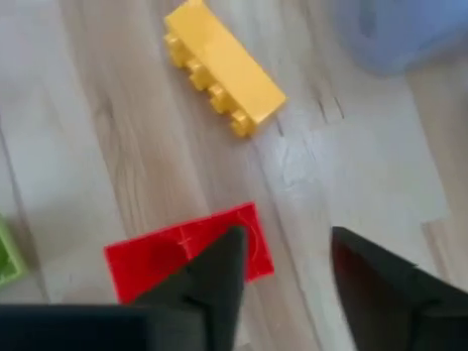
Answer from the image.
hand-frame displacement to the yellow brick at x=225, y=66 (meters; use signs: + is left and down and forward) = [0.026, -0.053, 0.063]
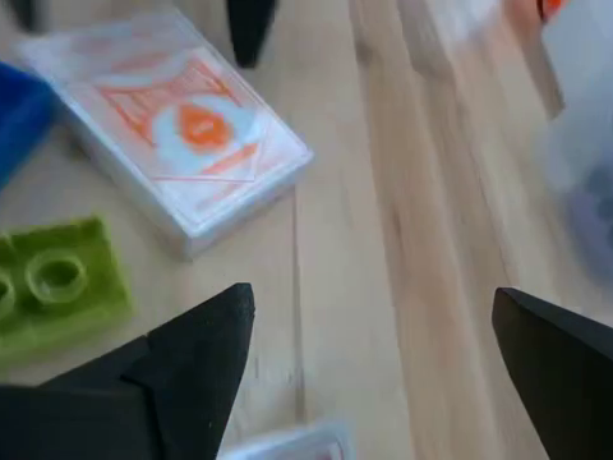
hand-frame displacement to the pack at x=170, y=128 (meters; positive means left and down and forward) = [0.072, -0.038, 0.061]
